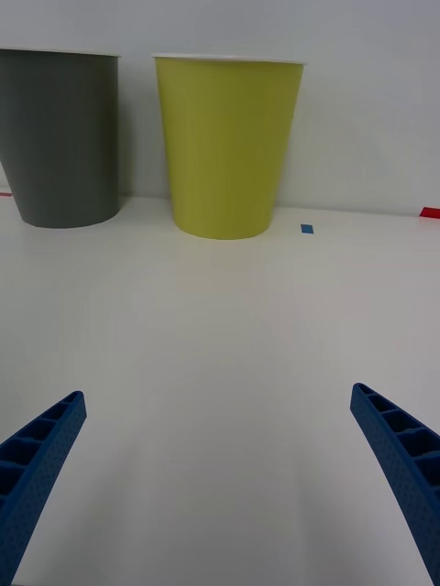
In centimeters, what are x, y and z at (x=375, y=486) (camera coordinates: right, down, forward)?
(10.0, 12.3, 22.6)

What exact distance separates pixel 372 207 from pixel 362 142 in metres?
0.125

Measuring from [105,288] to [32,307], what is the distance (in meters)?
0.078

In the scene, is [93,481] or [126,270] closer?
[93,481]

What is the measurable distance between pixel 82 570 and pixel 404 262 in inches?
19.65

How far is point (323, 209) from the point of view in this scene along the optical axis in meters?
0.692

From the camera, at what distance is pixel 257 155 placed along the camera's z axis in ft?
1.572

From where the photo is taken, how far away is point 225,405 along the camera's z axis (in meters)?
0.276

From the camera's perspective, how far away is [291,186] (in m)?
0.674

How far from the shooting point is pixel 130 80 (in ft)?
1.949

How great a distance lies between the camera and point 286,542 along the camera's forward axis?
19.7cm

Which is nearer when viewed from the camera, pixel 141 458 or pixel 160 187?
pixel 141 458

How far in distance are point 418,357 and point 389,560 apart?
0.190 meters

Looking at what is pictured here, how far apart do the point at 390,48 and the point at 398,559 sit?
647 millimetres

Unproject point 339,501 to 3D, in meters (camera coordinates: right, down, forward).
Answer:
(0.074, 0.127, 0.218)

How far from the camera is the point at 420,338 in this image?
358 mm

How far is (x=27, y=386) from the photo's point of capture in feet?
0.927

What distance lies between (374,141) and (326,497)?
0.594 m

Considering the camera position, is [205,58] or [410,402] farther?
[205,58]

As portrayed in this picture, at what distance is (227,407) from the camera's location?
0.275m

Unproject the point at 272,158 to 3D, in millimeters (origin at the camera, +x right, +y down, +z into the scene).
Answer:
(75, -189, 500)

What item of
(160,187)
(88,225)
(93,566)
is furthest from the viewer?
(160,187)

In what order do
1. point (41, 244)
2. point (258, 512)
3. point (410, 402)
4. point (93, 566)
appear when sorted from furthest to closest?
point (41, 244) > point (410, 402) > point (258, 512) > point (93, 566)
